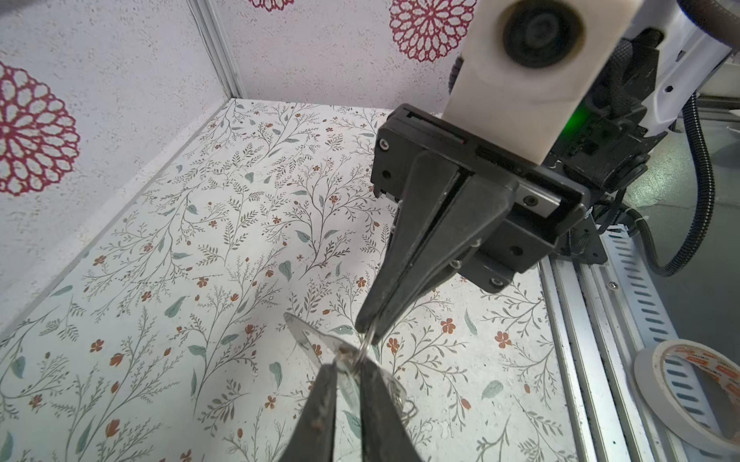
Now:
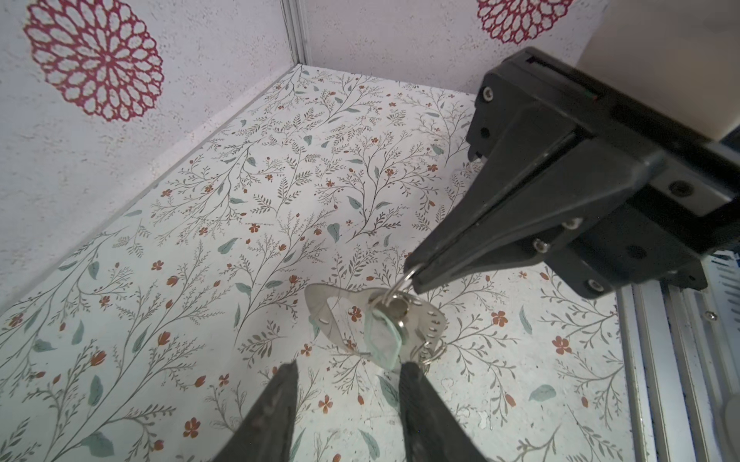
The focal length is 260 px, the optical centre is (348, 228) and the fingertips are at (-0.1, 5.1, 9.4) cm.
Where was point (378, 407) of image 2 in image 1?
[347, 443]
